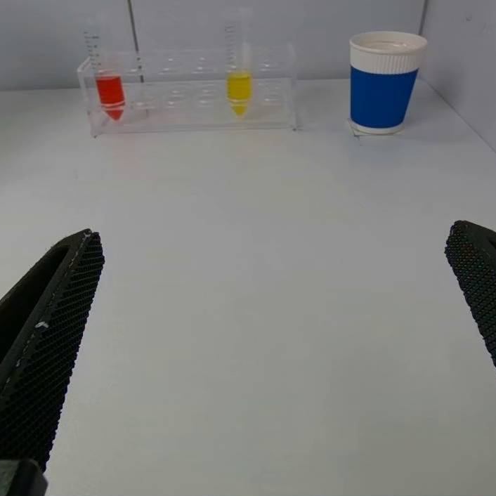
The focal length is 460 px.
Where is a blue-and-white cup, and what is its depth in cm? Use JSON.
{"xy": [387, 51], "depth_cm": 44.3}
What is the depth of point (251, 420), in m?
0.238
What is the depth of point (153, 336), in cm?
28.6
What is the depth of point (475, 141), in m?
0.483
